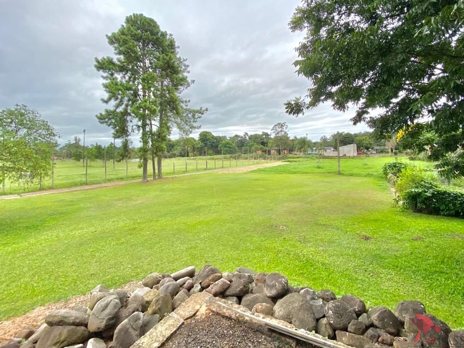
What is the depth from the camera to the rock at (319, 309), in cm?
197.2
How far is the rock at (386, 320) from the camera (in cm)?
172.6
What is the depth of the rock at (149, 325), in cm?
198.0
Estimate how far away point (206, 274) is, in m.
2.666
